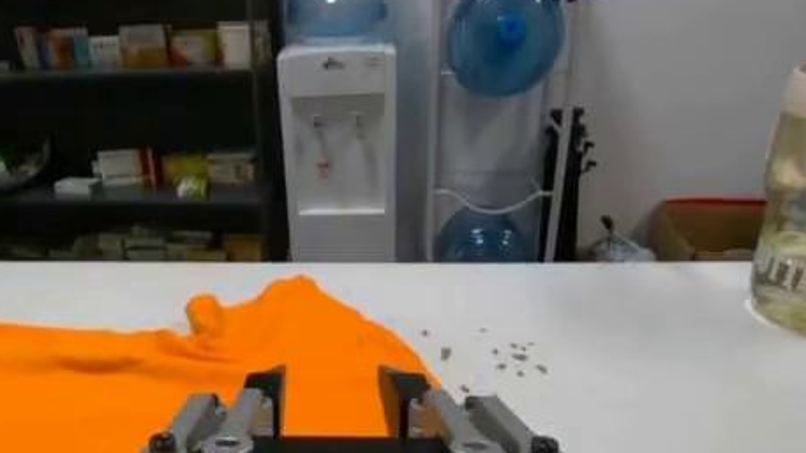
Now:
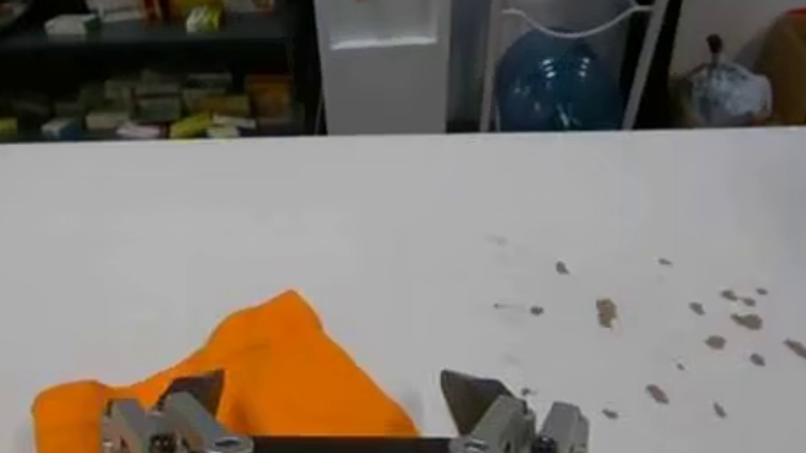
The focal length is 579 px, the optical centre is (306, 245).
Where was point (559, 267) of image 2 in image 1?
[425, 331]
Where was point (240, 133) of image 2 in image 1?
hidden
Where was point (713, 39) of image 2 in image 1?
[606, 219]
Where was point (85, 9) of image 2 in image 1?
[90, 174]
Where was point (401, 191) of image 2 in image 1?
[336, 293]
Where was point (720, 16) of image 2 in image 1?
[612, 203]
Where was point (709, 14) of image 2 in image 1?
[602, 201]
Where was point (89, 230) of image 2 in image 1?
[135, 311]
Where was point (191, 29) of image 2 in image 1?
[181, 194]
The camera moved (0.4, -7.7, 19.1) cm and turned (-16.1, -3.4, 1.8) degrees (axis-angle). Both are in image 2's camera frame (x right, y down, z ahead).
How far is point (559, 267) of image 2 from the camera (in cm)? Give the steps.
Same point in image 1: (425, 331)
Lens distortion: small
Corrected for the turn = (425, 331) rotated by (16.1, 3.4, -1.8) degrees = (461, 163)
Parallax in y = 163 - 267 = -104 px
Pixels from centre = 163 - 245 = -82 px
Depth = (focal length * move down - pixels from centre * move ahead) / parallax = (579 * (-7.7) - (-82) * 19.1) / (-104) = (-4458.3 - (-1566.2)) / (-104) = -2892.1 / (-104) = 27.8 cm
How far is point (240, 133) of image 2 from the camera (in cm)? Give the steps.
Same point in image 1: hidden, so can't triangulate
Estimated depth ≈ 168.0 cm
